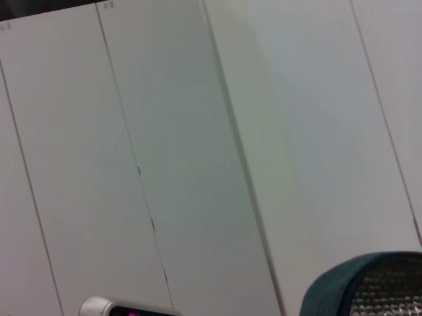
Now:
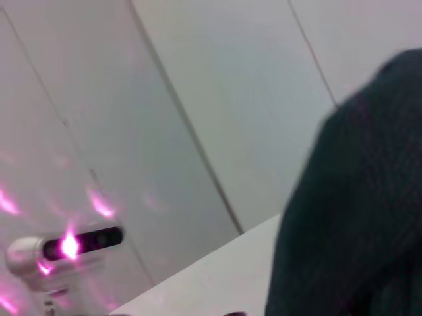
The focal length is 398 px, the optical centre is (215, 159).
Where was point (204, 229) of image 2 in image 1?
[248, 306]
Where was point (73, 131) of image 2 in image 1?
[145, 181]
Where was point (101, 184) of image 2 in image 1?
[158, 236]
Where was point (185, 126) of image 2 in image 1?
[249, 197]
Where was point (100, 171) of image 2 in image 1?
[160, 224]
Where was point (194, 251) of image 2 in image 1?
out of view
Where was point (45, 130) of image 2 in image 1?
[120, 175]
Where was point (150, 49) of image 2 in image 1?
[230, 118]
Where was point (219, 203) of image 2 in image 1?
[268, 282]
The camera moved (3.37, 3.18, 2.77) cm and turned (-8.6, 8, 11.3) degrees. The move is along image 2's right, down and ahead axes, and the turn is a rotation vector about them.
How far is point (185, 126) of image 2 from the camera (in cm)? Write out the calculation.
Match in image 1: (249, 197)
Lens distortion: small
Without the rotation = (249, 197) rotated by (8.6, -8, -11.3) degrees = (194, 135)
Parallax in x = 194 − 185 = 9 px, too small to triangulate
Estimated depth ≈ 150.4 cm
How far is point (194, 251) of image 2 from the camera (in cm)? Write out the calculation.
Match in image 1: out of view, so can't triangulate
Estimated depth ≈ 149.1 cm
